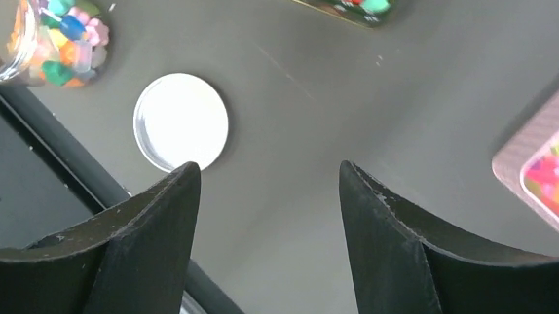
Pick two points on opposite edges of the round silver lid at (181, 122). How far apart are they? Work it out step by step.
Real size ≈ 8.7 cm
Edges: (133, 122), (228, 122)
Size in pixels = 228 - 133 = 95 px
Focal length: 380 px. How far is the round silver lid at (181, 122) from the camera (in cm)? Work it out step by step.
Depth = focal length · real size / size in pixels = 380 · 8.7 / 95 = 34.8 cm
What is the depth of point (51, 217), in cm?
36.5
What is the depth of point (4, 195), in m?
0.373
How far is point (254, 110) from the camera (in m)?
0.326
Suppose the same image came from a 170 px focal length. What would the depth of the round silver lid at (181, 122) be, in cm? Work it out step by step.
Depth = focal length · real size / size in pixels = 170 · 8.7 / 95 = 15.6 cm
